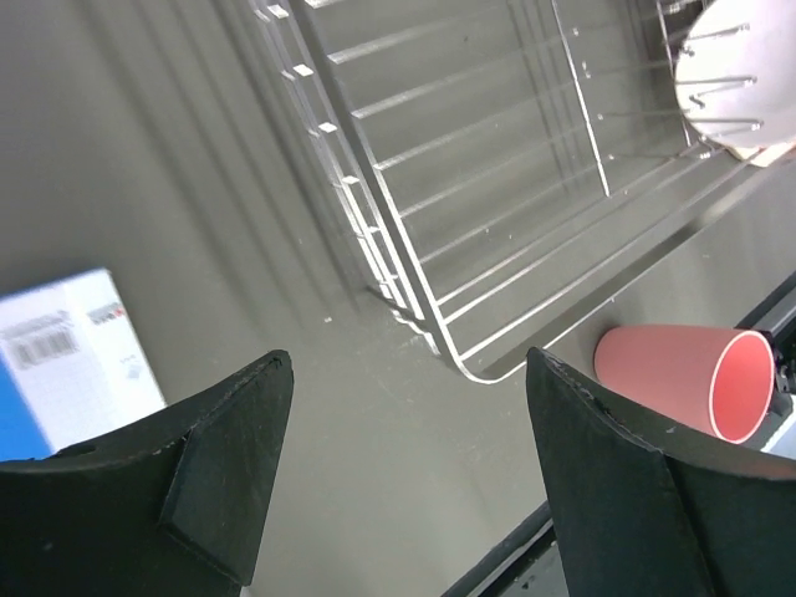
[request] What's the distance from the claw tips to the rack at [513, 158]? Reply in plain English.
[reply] The distance from the fingertips to the rack is 24.0 centimetres.
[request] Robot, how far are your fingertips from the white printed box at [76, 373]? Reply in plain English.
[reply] Distance from the claw tips to the white printed box is estimated at 17.1 centimetres.
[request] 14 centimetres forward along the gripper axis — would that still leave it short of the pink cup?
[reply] no
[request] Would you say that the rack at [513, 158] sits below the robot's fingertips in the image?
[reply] No.
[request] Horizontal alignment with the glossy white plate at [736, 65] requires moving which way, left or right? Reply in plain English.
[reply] Measured against the claw, the glossy white plate lies right.
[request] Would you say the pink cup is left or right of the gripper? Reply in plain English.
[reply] Aligning the TCP with the pink cup requires a shift to the right.
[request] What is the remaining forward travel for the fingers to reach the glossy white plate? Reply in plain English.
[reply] Depth-wise, along the approach, the glossy white plate lies in front of the fingers by 29.0 centimetres.
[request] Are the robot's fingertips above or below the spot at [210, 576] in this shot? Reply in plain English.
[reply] In the shot, the robot's fingertips are above the spot at [210, 576].
